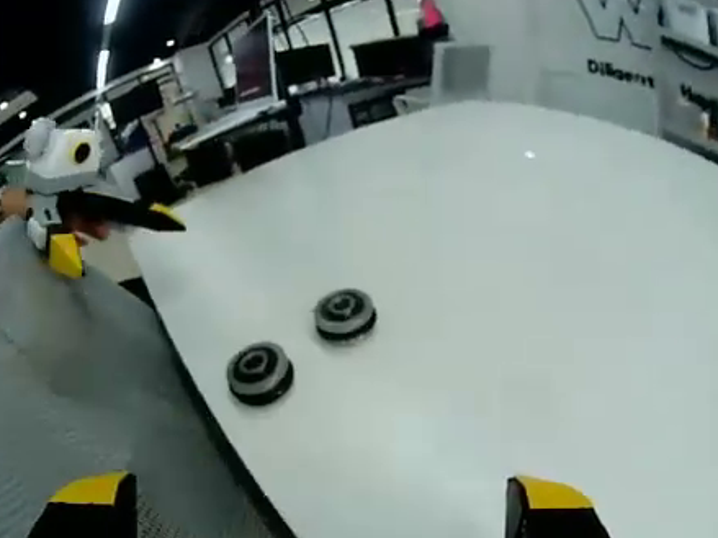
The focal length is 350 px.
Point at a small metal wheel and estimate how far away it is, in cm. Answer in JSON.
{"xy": [260, 375], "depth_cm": 20.5}
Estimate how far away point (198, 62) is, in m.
3.938
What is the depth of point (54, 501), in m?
0.068
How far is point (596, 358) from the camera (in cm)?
17.1
